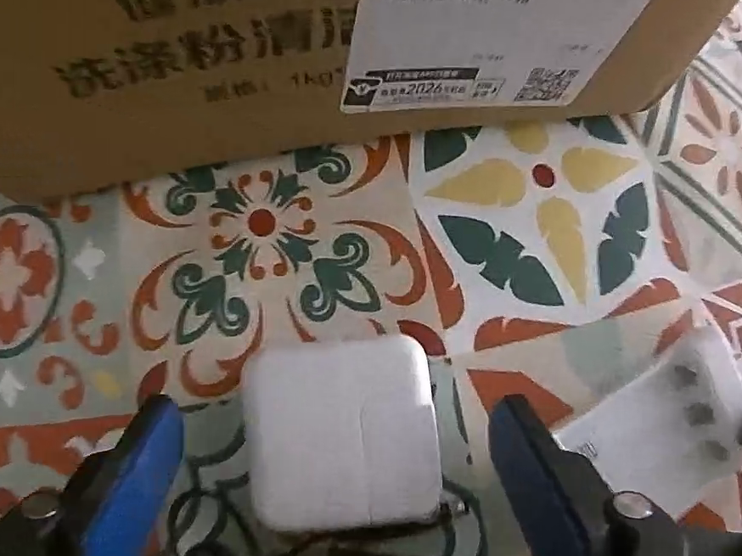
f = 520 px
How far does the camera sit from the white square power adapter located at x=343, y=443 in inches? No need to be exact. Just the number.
4
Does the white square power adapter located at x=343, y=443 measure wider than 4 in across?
no
